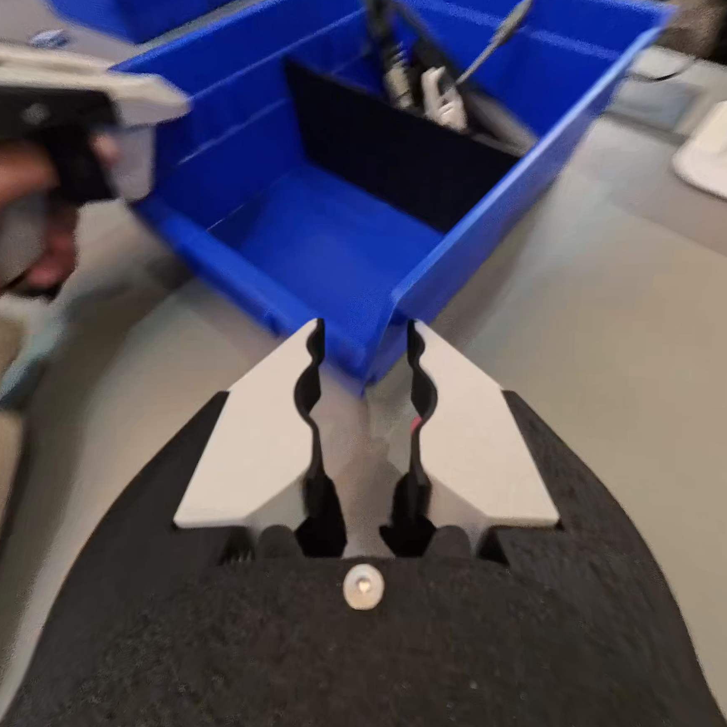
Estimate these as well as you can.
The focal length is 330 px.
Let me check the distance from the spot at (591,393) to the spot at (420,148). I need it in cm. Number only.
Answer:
18.6
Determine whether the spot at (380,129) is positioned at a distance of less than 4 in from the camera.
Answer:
No
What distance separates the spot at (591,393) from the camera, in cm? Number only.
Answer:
19.7
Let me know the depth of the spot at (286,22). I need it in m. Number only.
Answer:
0.228
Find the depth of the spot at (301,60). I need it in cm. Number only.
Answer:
24.9
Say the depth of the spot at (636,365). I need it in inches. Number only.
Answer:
8.0
